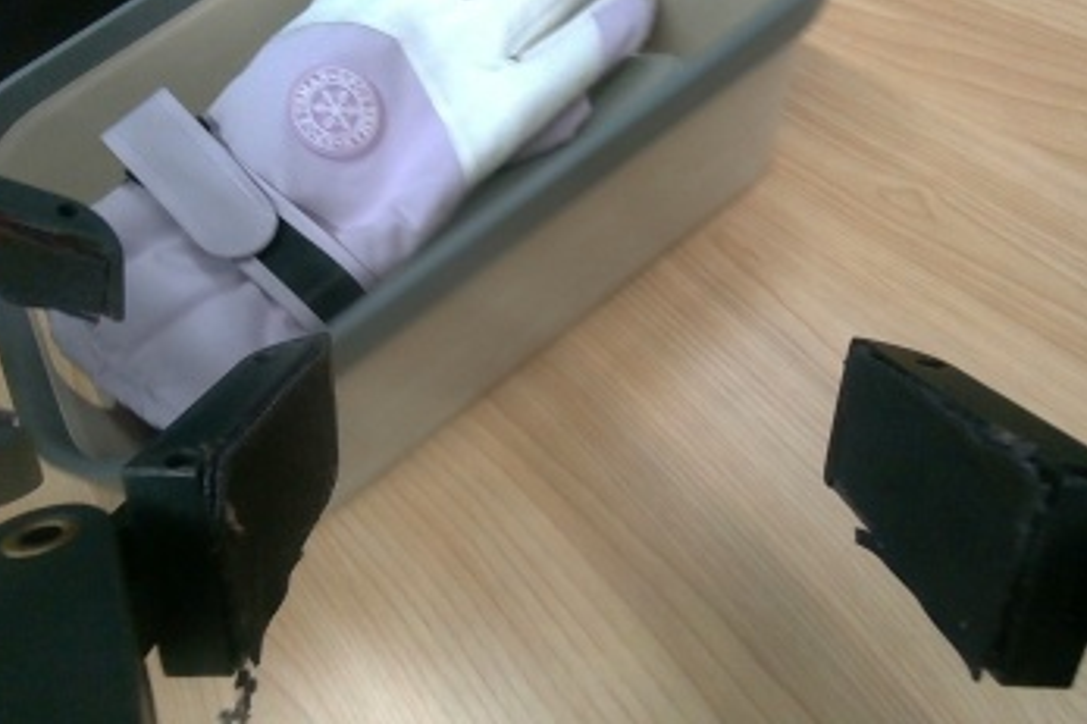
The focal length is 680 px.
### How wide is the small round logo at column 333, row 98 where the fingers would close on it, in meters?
Approx. 0.029 meters.

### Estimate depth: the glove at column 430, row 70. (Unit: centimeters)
Approx. 22.9 centimeters.

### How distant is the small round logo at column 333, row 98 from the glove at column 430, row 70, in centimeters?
Approx. 3.4 centimeters.

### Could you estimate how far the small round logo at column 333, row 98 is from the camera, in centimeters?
Approx. 22.0 centimeters.

